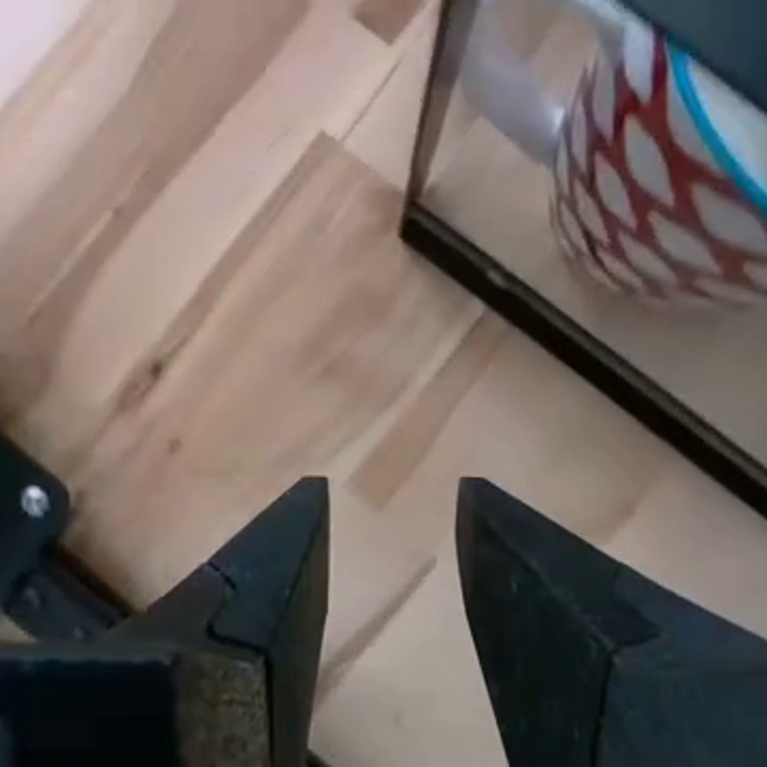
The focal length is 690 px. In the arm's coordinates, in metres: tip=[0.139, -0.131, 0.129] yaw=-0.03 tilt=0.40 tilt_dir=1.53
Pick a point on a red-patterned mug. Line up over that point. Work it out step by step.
Red-patterned mug: pixel (706, 216)
Spot straight below the gripper: (369, 460)
Offset right in the picture ≈ 0.051 m
Offset up in the picture ≈ 0.048 m
Picture right, in the arm's axes = (cos(yaw), sin(yaw)) = (cos(-0.03), sin(-0.03)) = (1.000, -0.030)
Picture up, in the arm's axes = (-sin(yaw), cos(yaw)) = (0.030, 1.000)
Move = offset right * picture right + offset up * picture up = 0.051 * (1.000, -0.030) + 0.048 * (0.030, 1.000) = (0.052, 0.046) m
Target = tip + move = (0.139, -0.131) + (0.052, 0.046) = (0.191, -0.085) m
Length of the move = sqrt(0.052^2 + 0.046^2) = 0.069 m
Lined up before moving (within 0.02 m)? 0.069 >= 0.02, so no
